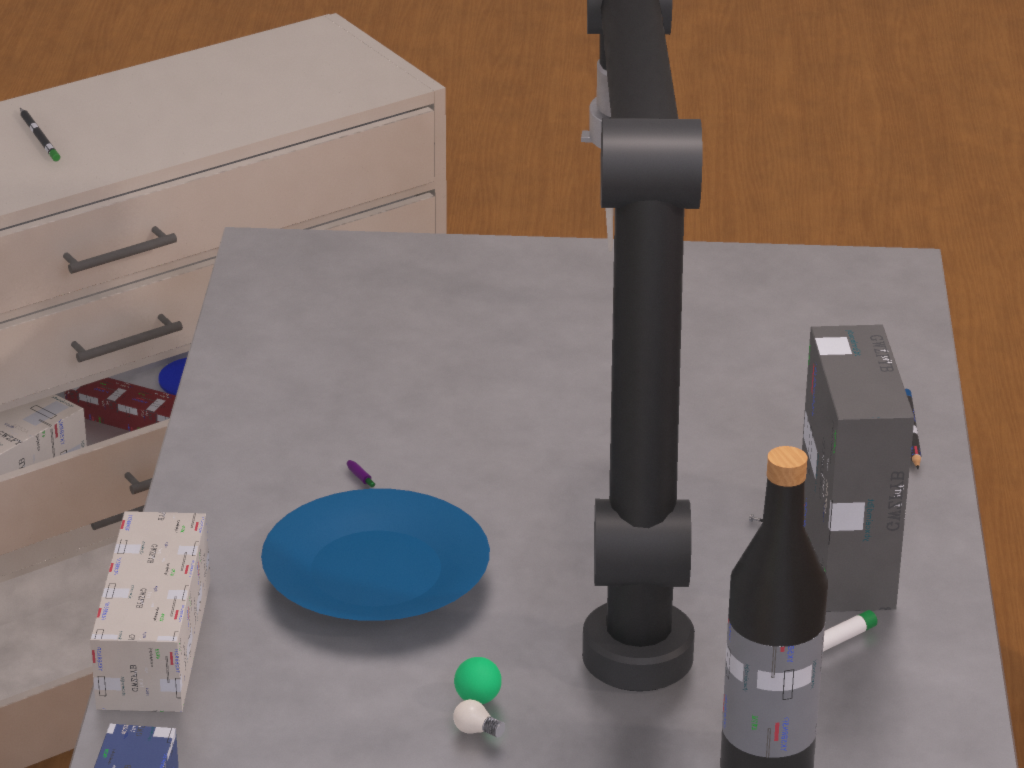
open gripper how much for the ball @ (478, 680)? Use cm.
4
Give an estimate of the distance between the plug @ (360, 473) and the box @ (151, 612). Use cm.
35
